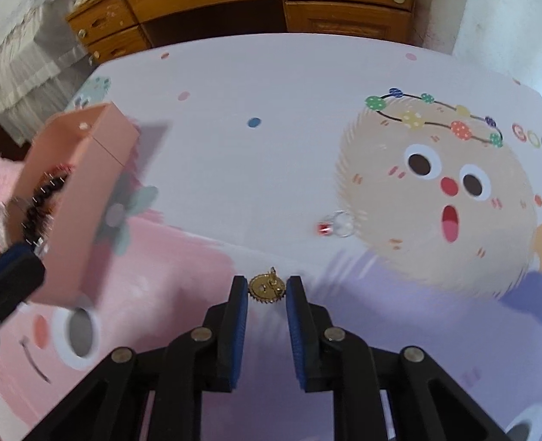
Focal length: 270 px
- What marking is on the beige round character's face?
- It has cartoon eyes, pink cheeks and an open mouth printed on it.
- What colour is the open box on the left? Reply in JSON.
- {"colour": "pink"}
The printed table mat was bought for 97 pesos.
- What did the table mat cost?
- The table mat cost 97 pesos.
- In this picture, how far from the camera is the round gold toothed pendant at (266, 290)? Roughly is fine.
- 13 cm
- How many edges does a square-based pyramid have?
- Eight edges
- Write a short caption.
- Gripper reaching for small jewellery
